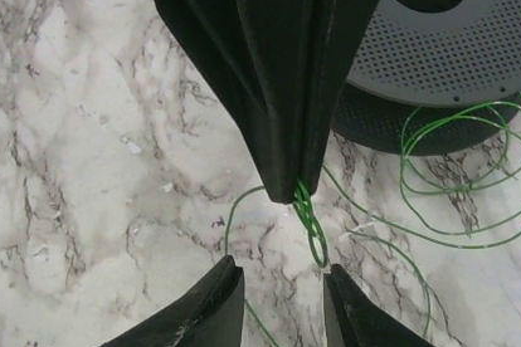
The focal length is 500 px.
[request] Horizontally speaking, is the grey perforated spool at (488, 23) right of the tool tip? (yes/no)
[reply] yes
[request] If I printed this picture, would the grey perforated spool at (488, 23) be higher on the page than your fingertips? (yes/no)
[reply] yes
